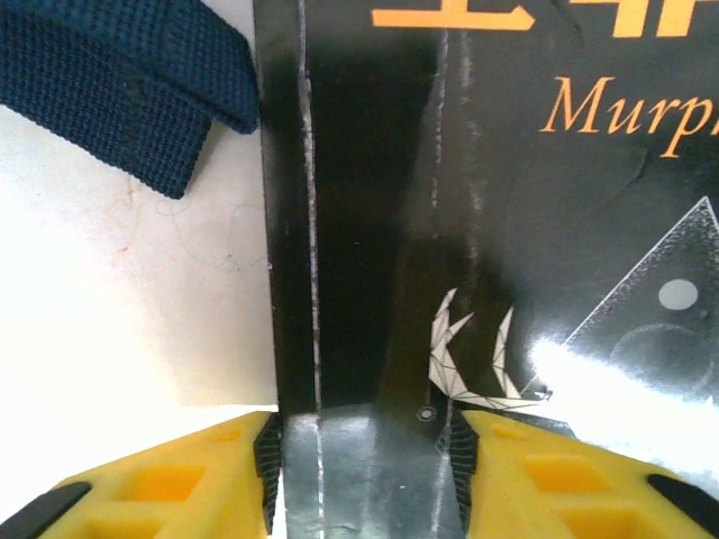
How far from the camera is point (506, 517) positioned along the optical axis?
0.060 metres

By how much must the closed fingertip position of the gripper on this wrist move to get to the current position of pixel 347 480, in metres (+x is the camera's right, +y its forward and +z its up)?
(-0.004, 0.000, -0.010)

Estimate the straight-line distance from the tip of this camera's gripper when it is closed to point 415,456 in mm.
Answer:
12

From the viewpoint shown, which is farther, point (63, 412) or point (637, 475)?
point (63, 412)

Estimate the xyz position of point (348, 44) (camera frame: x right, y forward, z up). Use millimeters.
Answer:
(-2, 66, 34)

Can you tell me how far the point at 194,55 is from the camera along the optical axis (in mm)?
68

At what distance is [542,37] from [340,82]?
0.102 feet

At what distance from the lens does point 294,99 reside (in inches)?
2.73

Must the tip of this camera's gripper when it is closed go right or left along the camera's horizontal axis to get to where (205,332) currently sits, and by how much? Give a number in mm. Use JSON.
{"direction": "left", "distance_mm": 35}

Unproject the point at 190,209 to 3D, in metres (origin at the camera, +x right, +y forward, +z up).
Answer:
(-0.033, 0.086, 0.012)

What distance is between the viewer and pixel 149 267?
8.9 cm

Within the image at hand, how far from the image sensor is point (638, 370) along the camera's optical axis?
8.9cm

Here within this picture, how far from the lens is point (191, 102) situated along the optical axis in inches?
2.77

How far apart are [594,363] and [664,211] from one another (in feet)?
0.105

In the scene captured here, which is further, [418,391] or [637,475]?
[418,391]

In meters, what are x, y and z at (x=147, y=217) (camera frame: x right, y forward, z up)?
(-0.041, 0.086, 0.010)

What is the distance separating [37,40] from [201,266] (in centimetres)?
4.5

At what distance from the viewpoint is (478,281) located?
0.082 m

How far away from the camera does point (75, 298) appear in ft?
0.294

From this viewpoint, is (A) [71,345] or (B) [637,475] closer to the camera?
(B) [637,475]

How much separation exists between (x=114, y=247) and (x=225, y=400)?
4.1 centimetres

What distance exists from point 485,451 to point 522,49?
0.063m

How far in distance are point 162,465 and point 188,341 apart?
30 mm

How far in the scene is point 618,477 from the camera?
63 mm
